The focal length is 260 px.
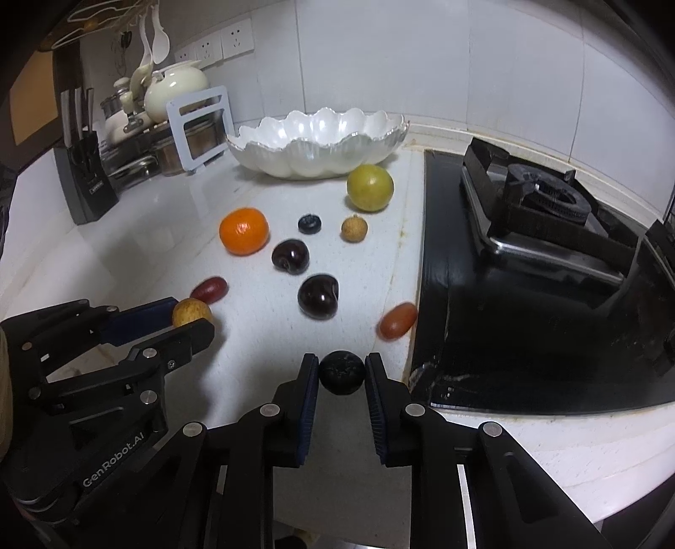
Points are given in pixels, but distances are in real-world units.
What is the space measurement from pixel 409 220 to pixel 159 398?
24.7 cm

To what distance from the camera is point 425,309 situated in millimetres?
163

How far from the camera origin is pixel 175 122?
335mm

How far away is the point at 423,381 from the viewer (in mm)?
128

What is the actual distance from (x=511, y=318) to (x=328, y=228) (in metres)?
0.18

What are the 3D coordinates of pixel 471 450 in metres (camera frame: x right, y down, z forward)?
(0.038, 0.046, 0.058)

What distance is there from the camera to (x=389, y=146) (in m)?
0.29

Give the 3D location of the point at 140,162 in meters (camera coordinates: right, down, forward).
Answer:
(-0.490, -0.310, 0.436)

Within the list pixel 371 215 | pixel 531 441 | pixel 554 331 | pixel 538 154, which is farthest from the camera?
pixel 538 154

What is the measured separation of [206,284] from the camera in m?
0.18

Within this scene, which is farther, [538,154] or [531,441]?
[538,154]

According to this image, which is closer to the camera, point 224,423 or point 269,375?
point 224,423

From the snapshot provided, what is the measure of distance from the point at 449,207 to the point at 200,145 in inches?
20.06

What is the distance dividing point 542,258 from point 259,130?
47.5cm

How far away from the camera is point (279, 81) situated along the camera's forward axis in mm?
419

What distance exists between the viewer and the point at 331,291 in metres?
0.16

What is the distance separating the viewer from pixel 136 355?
0.278 ft

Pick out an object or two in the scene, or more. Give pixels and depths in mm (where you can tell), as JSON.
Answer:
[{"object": "knife block", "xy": [86, 178]}, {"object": "dark round fruit", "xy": [341, 372], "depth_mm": 112}]
